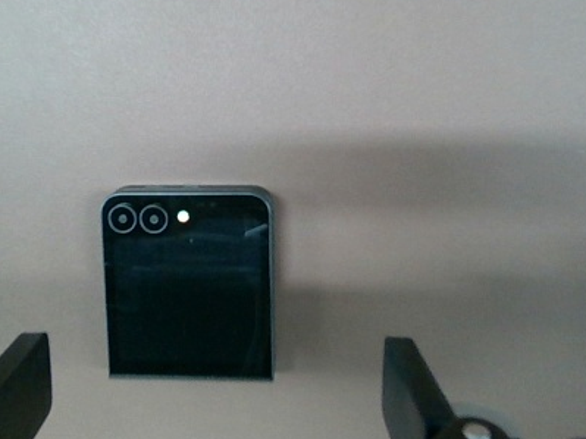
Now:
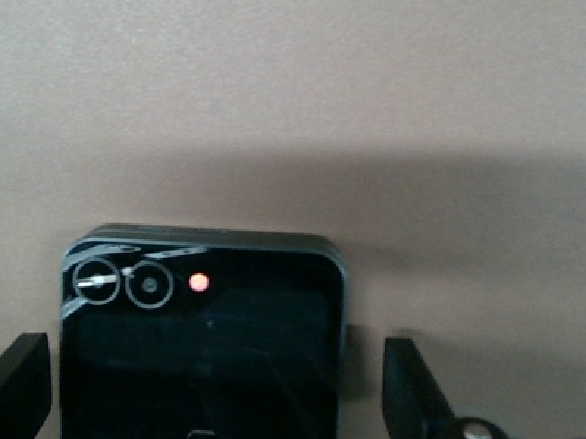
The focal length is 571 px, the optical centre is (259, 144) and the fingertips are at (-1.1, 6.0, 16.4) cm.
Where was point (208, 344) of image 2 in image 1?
[191, 255]
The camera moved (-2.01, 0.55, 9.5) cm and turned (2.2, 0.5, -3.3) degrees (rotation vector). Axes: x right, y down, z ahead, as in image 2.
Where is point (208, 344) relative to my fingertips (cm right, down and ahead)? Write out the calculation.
Same point in image 1: (191, 255)
Lens distortion: small
Corrected for the turn = (191, 255) rotated by (-2.2, -0.5, 3.3) degrees = (178, 274)
Disparity in y = 274 - 344 = -70 px
Pixels from centre = 274 - 144 = 130 px
Depth = (focal length × move down - pixels from centre × move ahead) / disparity = (571 × 0.55 - 130 × 9.5) / (-70) = (314.05 - 1235) / (-70) = -920.95 / (-70) = 13.2 cm
Right of the camera = (x - centre x) × depth / focal length = (208 - 259) × 13.2 / 571 = -1.2 cm
Down from the camera = (y - centre y) × depth / focal length = (344 - 144) × 13.2 / 571 = 4.6 cm
Offset = (right, down, depth) - fingertips = (-1.2, 4.6, 13.2) - (-1.1, 6.0, 16.4) = (-0.1, -1.4, -3.2) cm
Between the fingers? maybe
